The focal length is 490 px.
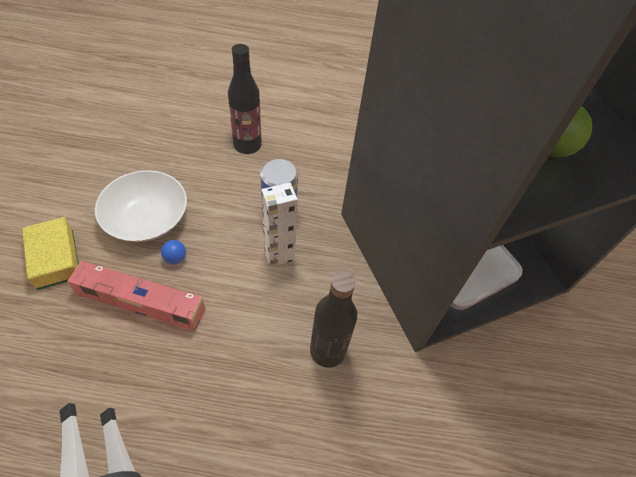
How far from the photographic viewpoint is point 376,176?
753 mm

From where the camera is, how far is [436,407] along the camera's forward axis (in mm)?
763

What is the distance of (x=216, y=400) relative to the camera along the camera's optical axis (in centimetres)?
74.7

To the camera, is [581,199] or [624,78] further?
[624,78]

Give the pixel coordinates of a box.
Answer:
(137, 295)

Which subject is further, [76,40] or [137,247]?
[76,40]

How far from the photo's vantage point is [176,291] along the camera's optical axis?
794 millimetres

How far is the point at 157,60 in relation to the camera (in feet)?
3.876

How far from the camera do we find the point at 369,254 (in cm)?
87.9

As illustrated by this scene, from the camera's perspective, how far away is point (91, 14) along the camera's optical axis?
1.266 m

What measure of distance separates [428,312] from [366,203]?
212 mm

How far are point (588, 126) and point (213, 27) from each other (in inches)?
39.08

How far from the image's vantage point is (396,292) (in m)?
0.813

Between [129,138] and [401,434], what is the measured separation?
0.784 metres

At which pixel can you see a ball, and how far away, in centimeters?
(173,252), 84.2 centimeters

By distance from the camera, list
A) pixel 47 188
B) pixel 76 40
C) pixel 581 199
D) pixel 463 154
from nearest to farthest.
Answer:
pixel 463 154
pixel 581 199
pixel 47 188
pixel 76 40

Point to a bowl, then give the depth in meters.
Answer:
(141,206), 0.935 meters

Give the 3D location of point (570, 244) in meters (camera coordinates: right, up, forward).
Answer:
(0.432, -0.010, 0.842)

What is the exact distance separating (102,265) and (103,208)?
106 mm

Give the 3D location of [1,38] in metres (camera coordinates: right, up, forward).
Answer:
(-0.766, 0.484, 1.189)
